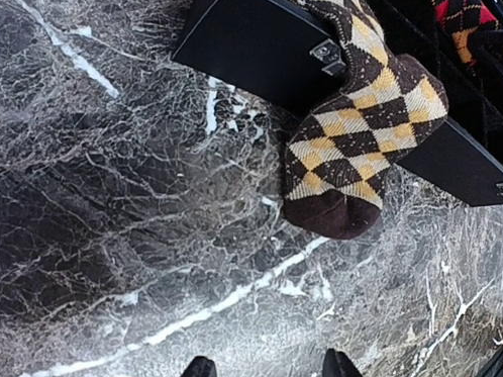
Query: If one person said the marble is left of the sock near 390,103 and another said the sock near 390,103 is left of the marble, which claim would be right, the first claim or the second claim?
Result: The first claim.
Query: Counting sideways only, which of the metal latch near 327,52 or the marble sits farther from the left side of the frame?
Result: The metal latch.
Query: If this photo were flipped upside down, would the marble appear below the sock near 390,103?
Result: No.
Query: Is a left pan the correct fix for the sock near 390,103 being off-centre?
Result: No.
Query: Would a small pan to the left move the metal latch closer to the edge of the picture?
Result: Yes.
